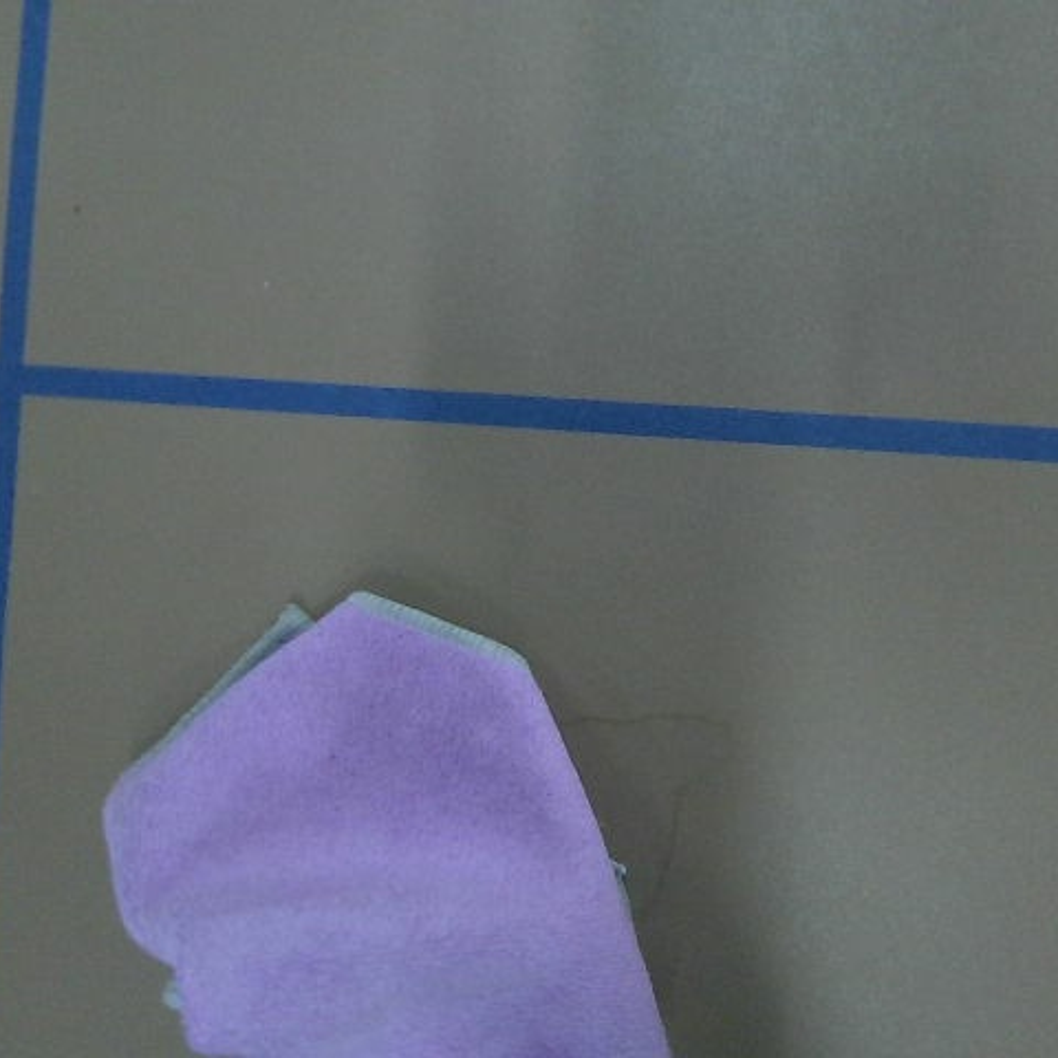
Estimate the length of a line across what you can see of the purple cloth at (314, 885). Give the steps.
Real size ≈ 12.6 cm
Edges: (137, 941), (585, 802)
Size in the image = sqrt((585 - 137)^2 + (941 - 802)^2) = 469 px
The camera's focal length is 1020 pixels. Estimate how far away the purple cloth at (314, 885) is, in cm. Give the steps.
Distance = focal length * real size / size in the image = 1020 * 12.6 / 469 = 27.4 cm
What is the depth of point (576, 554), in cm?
31.8
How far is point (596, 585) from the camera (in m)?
0.317
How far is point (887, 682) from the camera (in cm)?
30.5
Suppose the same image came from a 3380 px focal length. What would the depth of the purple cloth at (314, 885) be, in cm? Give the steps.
Distance = focal length * real size / size in the image = 3380 * 12.6 / 469 = 90.8 cm
